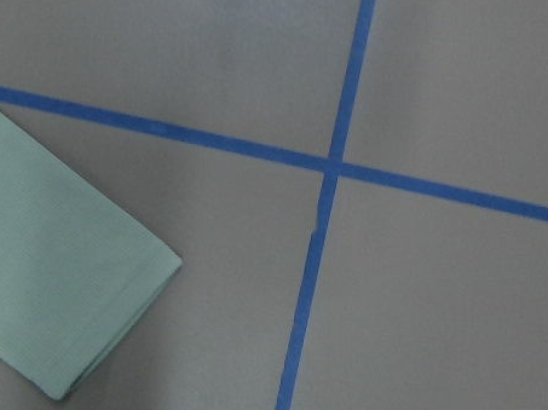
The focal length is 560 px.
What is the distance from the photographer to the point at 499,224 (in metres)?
0.392

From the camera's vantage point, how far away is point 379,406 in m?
0.384

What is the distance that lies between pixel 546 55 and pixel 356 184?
0.161 metres

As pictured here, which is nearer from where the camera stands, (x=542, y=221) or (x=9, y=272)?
(x=9, y=272)

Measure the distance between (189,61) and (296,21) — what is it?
7.7 cm

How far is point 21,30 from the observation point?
1.198 feet

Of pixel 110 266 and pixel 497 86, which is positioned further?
pixel 497 86

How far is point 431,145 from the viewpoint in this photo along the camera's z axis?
388mm

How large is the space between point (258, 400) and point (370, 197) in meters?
0.158

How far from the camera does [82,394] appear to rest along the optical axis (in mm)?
368

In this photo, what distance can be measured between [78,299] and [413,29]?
11.42 inches

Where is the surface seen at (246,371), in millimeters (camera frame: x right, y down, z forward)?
(-19, 113, 377)

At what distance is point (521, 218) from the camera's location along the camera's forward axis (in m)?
0.394

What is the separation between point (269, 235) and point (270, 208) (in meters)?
0.018

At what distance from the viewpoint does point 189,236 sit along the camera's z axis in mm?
374

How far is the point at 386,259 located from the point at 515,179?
106mm

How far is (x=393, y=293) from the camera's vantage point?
0.386 metres

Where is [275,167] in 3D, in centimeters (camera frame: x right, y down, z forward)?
(0.1, -2.5, 37.9)

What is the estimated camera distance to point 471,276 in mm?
390

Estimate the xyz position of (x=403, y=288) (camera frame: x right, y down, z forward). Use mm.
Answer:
(89, 57, 386)
